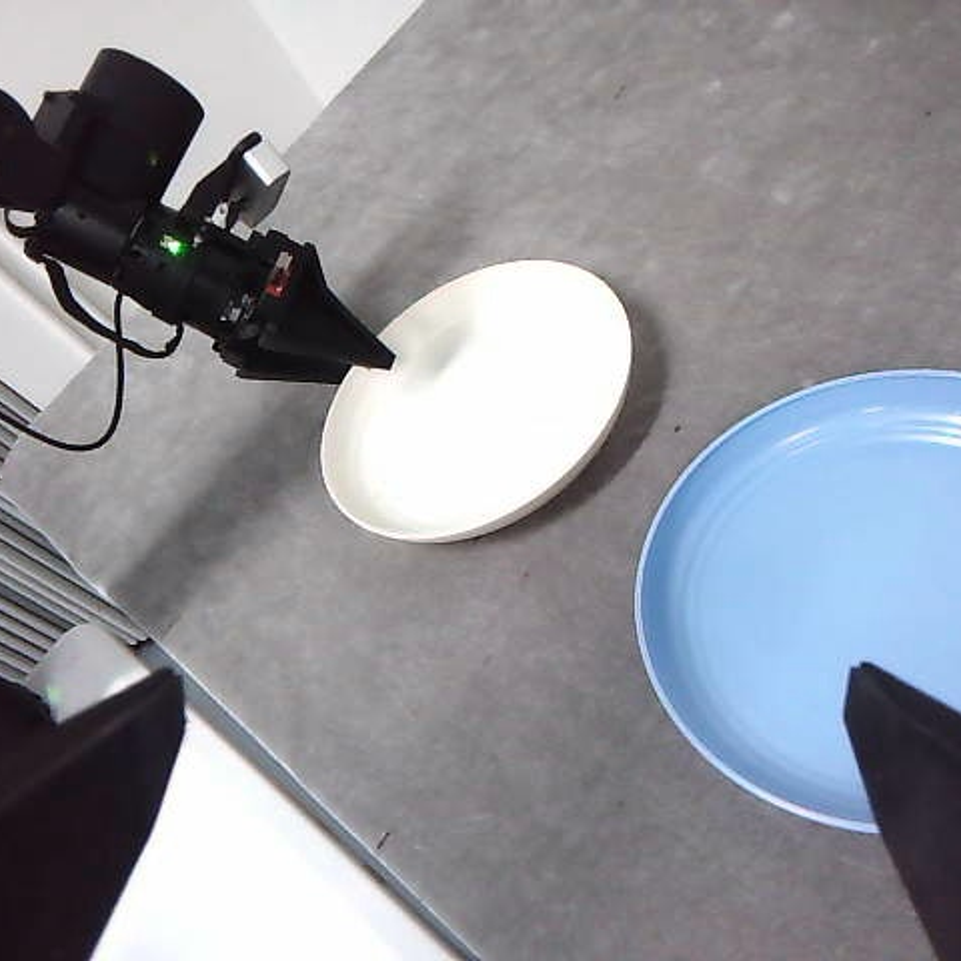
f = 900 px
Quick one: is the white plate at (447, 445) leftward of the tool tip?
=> Yes.
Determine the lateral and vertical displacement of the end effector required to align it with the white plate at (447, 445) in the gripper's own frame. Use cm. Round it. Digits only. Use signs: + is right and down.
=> -4, 10
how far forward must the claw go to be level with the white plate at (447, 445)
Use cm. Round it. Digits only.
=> 40
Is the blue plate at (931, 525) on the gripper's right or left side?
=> right
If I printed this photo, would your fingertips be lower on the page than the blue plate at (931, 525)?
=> Yes.
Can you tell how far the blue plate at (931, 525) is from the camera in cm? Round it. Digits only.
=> 37
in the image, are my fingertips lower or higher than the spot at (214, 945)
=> Higher.
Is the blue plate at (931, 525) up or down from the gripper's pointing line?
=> down
